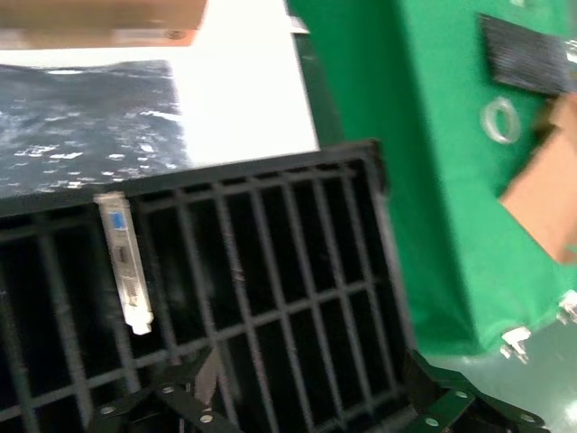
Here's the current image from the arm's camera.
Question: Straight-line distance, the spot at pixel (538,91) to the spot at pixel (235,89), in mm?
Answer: 713 mm

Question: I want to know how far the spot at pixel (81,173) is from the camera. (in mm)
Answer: 421 mm

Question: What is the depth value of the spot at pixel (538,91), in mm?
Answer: 797 mm

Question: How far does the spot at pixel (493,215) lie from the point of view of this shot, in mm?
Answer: 751 mm

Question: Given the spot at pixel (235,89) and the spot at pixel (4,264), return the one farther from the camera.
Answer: The spot at pixel (235,89)

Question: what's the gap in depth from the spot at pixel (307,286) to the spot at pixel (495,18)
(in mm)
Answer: 399 mm

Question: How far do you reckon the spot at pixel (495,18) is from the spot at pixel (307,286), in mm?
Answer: 798 mm

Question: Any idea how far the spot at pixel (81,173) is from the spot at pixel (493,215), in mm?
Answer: 763 mm

